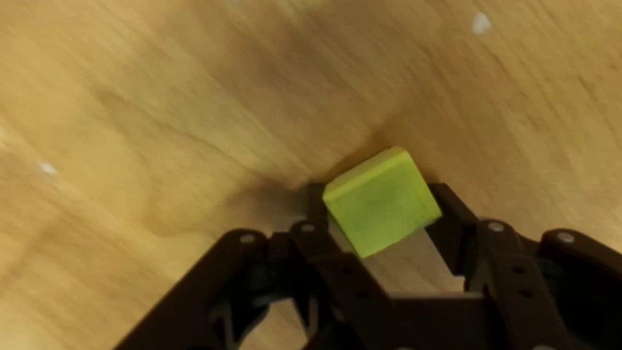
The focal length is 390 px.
Question: please estimate depth for pixel (601, 158)
1. 2.2 centimeters
2. 4.2 centimeters
3. 8.1 centimeters
4. 15.5 centimeters
Answer: 4

Question: depth from camera for pixel (565, 127)
1. 15.1 centimeters
2. 4.2 centimeters
3. 2.2 centimeters
4. 8.0 centimeters
Answer: 1

Question: So how far away from us is pixel (484, 279) in this picture?
1. 10.3 centimeters
2. 2.2 centimeters
3. 4.8 centimeters
Answer: 1

Question: How far is pixel (484, 279) away from pixel (74, 282)?
1. 23.7 centimeters
2. 8.0 centimeters
3. 16.5 centimeters
4. 11.5 centimeters
Answer: 3

